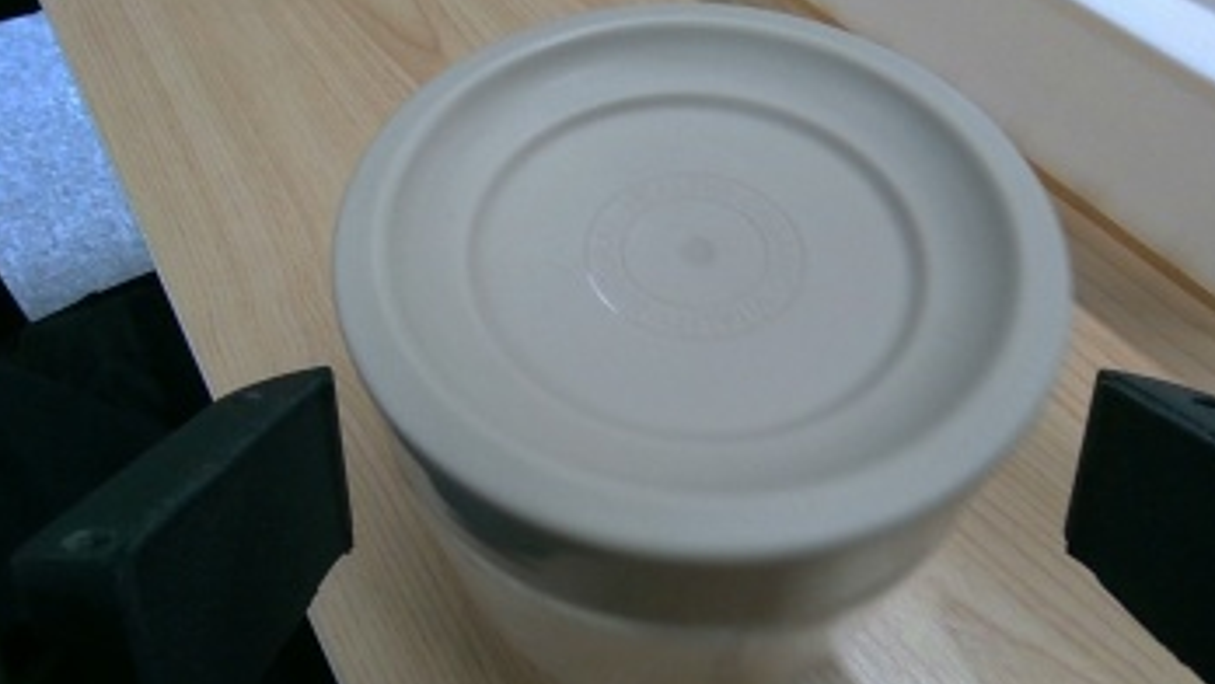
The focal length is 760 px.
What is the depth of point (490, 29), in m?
0.248
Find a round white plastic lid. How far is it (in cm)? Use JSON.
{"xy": [703, 280], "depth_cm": 10.3}
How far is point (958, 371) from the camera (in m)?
0.090
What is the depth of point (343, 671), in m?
0.137
